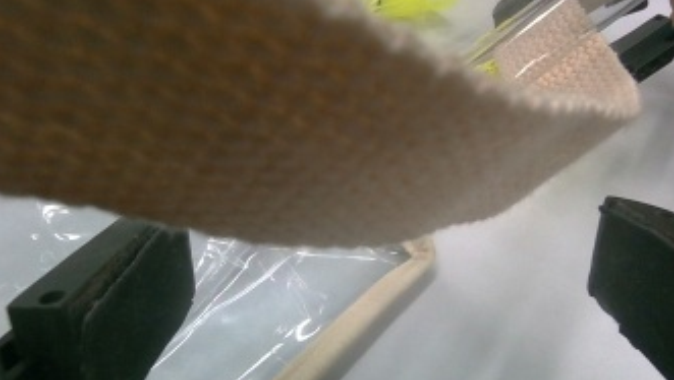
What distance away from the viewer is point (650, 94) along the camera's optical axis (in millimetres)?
284

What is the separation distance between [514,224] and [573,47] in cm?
10.2

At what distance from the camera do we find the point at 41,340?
2.44 inches

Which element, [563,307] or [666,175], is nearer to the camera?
[563,307]

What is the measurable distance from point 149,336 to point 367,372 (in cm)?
8.4

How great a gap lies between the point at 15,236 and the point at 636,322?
19.8 centimetres

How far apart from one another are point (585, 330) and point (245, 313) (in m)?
0.12

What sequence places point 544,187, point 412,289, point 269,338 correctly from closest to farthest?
point 269,338 < point 412,289 < point 544,187

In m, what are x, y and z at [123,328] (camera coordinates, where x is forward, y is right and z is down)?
(0.073, -0.035, 0.023)

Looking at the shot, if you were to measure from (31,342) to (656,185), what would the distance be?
264 mm

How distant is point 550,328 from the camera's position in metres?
0.16

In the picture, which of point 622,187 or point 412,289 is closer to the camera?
point 412,289

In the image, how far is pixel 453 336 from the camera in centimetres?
15.6

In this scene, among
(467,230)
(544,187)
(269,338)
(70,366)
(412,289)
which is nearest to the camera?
(70,366)

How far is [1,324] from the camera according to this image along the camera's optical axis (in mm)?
145

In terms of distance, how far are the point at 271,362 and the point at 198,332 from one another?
0.03 m

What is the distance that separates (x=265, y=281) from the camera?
16.1cm

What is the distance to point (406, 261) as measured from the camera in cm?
16.7

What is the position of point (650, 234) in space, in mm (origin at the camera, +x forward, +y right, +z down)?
(76, 55, 8)

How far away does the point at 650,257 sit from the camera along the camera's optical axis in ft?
0.25

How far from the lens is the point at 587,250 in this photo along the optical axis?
0.19m

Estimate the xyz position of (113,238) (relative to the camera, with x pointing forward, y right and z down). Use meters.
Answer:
(0.080, -0.040, 0.009)

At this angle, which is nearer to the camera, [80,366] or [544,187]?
[80,366]
